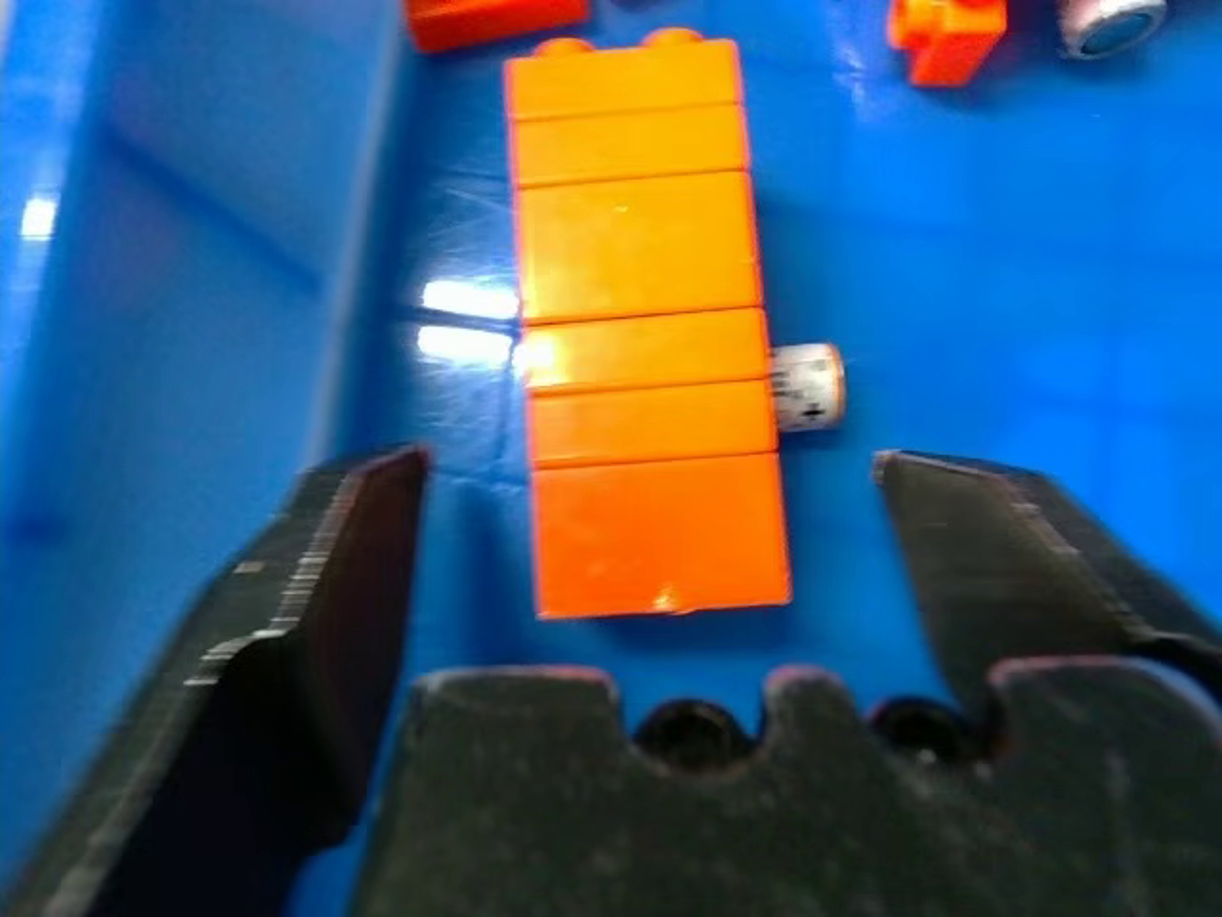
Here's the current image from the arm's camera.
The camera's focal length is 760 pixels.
the long orange brick depth estimate:
9 centimetres
the long orange brick size along longest axis:
3 centimetres
the battery distance from viewpoint:
11 centimetres
